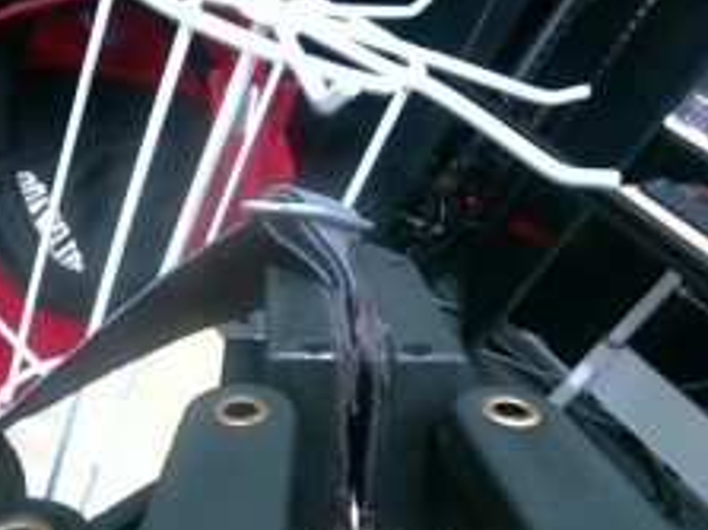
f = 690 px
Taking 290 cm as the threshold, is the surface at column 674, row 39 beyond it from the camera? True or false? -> False.
